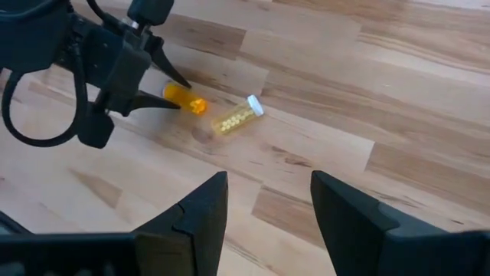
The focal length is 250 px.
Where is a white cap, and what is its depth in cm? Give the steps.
Pixel: (253, 99)
Edges: (250, 96), (261, 115)
Apparent size = sqrt((261 - 250)^2 + (115 - 96)^2) = 22 px
Physical size: about 2.6 cm
Distance = focal length * physical size / apparent size = 250 * 2.6 / 22 = 29.5 cm
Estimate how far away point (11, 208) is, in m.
0.42
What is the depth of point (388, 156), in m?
0.27
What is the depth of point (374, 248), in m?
0.06
